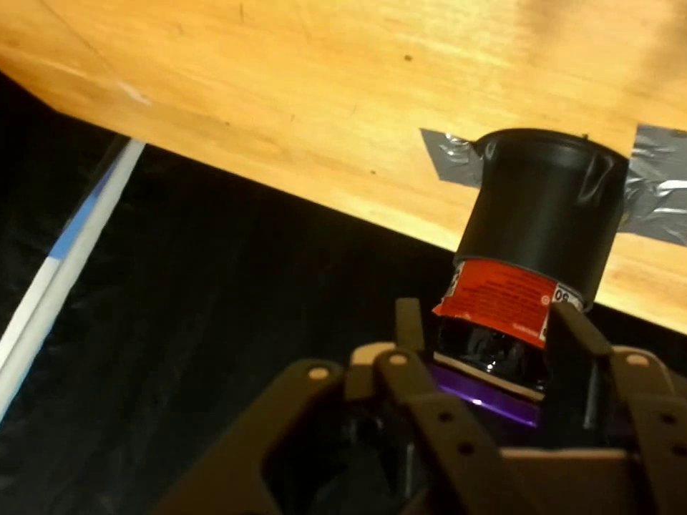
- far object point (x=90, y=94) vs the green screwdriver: Not found
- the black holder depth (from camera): 262 mm
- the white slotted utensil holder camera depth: Not in view
